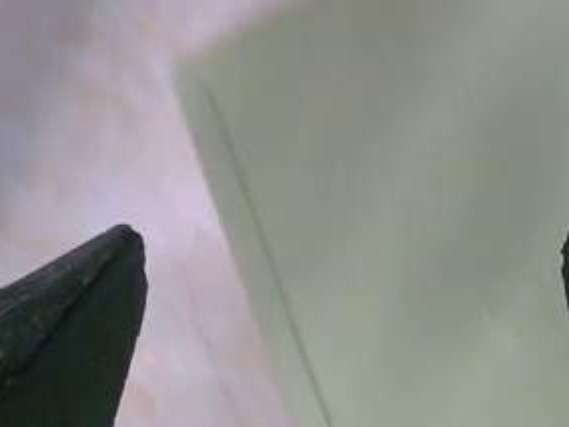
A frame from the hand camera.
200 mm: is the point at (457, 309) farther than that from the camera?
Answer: yep
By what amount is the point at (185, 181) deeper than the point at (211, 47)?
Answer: 97 mm
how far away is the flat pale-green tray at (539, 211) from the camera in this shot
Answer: 261 mm
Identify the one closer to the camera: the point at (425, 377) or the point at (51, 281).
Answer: the point at (51, 281)
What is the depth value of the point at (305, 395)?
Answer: 292 mm
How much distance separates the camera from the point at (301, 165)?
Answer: 294 mm
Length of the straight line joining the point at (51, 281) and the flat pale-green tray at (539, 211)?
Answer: 188 mm
